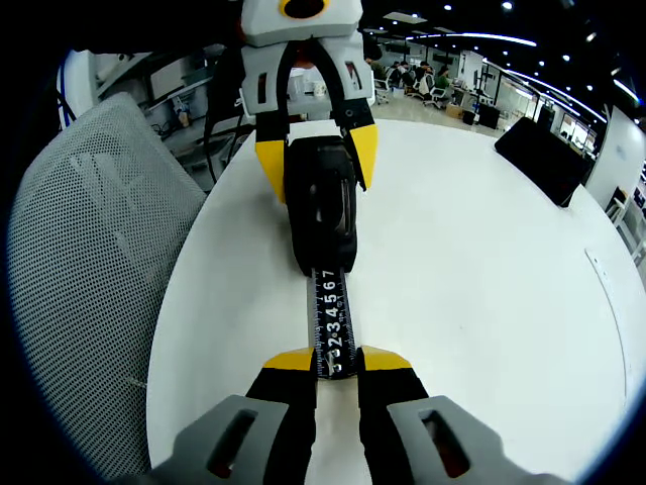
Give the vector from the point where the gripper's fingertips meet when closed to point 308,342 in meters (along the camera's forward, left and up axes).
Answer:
(0.003, 0.018, 0.001)

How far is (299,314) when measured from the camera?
0.462 feet

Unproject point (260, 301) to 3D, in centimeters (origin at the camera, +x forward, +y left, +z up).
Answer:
(14.8, 5.1, -3.9)

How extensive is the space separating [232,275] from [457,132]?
0.57 m

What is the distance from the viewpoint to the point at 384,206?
214mm

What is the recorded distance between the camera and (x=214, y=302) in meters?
0.15

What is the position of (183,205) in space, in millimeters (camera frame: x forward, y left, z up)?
(213, 180, 52)

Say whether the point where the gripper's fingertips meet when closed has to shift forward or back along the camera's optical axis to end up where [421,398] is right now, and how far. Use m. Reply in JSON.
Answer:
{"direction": "back", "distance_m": 0.067}

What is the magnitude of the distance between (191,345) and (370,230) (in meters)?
0.18

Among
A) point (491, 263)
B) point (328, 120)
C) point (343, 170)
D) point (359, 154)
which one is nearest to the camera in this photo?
point (343, 170)

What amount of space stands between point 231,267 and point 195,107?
1260 millimetres

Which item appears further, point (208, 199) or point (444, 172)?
point (444, 172)

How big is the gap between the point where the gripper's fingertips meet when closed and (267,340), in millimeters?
46

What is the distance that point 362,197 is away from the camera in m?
0.23

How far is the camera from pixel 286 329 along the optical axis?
13.4 cm

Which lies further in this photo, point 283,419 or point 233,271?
point 233,271

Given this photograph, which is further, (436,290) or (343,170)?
(436,290)

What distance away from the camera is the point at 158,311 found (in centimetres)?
15.6

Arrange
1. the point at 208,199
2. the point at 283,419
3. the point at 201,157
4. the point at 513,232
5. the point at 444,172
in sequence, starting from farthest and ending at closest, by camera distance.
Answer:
the point at 201,157
the point at 444,172
the point at 208,199
the point at 513,232
the point at 283,419

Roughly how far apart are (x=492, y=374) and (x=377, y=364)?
4.00 inches

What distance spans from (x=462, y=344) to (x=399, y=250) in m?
0.09

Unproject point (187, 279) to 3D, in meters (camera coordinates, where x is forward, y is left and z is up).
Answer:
(0.160, 0.129, -0.028)

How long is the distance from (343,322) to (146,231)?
0.21 meters

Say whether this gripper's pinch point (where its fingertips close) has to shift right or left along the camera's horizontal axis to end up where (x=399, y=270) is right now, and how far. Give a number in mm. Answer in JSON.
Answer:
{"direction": "right", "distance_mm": 50}

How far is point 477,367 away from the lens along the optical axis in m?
0.10

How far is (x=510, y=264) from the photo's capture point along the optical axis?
0.16 meters

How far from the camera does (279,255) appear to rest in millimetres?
176
